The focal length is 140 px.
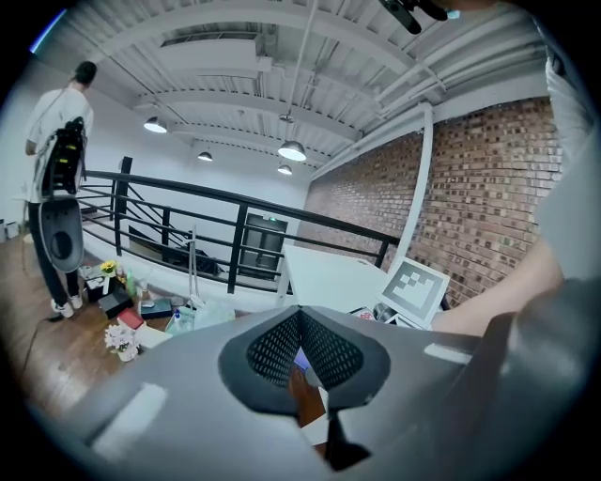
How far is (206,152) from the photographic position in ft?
13.06

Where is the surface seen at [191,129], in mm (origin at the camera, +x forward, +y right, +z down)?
(3303, -3604, -3588)

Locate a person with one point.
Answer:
[53,113]

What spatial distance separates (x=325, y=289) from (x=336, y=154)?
4.64 meters

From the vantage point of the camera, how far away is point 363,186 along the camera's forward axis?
7.368ft

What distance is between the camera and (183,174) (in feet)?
15.25

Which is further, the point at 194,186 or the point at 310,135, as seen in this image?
the point at 310,135

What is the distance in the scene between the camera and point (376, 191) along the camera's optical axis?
74.99 inches

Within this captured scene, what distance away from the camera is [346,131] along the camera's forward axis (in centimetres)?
247.5

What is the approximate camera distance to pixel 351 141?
256.4cm

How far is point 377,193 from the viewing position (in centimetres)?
186.6

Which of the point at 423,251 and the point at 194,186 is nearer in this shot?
the point at 194,186

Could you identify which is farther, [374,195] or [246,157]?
[246,157]

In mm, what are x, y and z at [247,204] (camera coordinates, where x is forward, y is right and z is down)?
(1039, -406, -257)

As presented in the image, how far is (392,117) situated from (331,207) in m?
2.28

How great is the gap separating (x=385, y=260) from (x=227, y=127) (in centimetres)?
542.1

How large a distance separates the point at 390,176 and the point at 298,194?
421.7 cm

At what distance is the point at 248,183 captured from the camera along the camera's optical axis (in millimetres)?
5104
